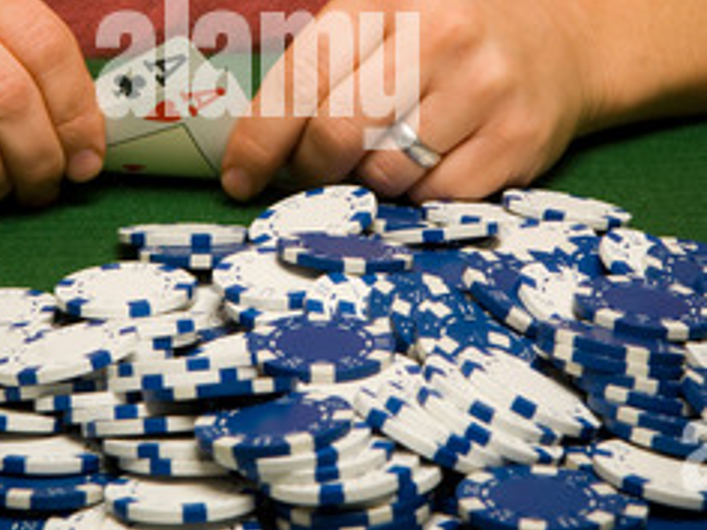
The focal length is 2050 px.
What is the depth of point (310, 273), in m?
0.559
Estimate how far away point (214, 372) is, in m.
0.498
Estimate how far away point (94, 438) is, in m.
0.498
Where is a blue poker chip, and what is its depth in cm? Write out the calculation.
Position in the image: (540, 504)
Opposite edges: (456, 495), (624, 513)
Apparent span = √((624 − 456)² + (513 − 495)²) = 169 px
Physical span ≈ 3.9 cm
Distance = focal length × physical span / apparent span = 2050 × 3.9 / 169 = 47.3 cm
